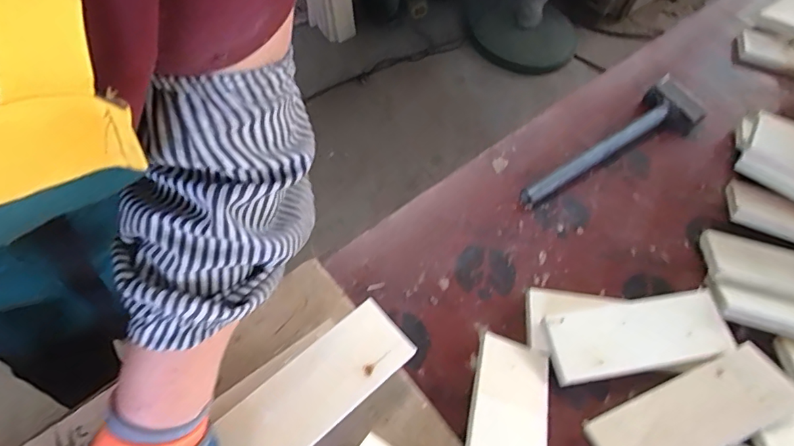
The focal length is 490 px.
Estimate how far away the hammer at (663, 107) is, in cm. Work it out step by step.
Edge pixels: (528, 209), (681, 86)
Actual span across the line of sight ~ 26.1 cm
Span in pixels = sqrt((681 - 528)**2 + (209 - 86)**2) = 196 px
Depth = focal length * actual span / span in pixels = 490 * 26.1 / 196 = 65.2 cm
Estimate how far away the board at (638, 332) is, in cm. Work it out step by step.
Edge pixels: (549, 352), (726, 322)
Actual span across the line of sight ~ 18.8 cm
Span in pixels = sqrt((726 - 549)**2 + (352 - 322)**2) = 180 px
Depth = focal length * actual span / span in pixels = 490 * 18.8 / 180 = 51.2 cm
